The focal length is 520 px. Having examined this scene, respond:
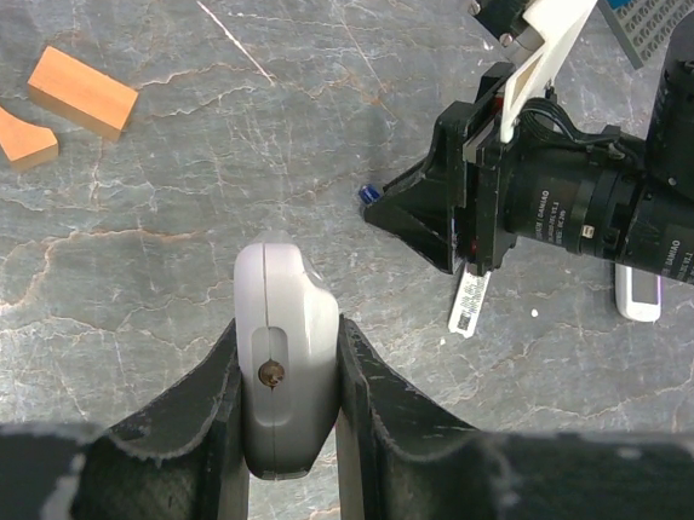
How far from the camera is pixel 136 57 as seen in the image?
30.3 cm

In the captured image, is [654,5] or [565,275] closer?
[565,275]

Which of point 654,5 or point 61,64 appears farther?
point 654,5

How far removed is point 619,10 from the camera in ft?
1.740

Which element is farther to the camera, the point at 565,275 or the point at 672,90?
the point at 565,275

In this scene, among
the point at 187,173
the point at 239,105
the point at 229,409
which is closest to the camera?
the point at 229,409

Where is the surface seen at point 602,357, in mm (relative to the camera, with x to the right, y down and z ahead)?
(225, 86, 478)

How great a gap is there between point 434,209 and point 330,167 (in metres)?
0.087

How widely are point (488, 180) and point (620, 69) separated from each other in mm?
372

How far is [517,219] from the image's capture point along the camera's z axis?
10.79 inches

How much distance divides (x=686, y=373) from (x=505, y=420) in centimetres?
24.0

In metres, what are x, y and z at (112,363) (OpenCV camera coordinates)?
(-0.131, 0.058, 0.280)

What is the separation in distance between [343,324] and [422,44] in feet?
1.105

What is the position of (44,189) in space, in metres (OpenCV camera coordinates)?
(-0.166, -0.039, 0.271)

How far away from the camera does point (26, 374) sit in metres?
0.258

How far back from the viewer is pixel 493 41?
450mm

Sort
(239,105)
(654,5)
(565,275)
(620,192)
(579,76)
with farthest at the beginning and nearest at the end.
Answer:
(654,5) → (579,76) → (565,275) → (239,105) → (620,192)

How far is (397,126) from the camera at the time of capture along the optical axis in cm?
39.3

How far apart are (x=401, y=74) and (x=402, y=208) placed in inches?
5.13

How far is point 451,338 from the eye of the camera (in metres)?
0.397

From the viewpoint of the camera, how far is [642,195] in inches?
9.35

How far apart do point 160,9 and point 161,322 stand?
0.632 feet

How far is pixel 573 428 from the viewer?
451mm
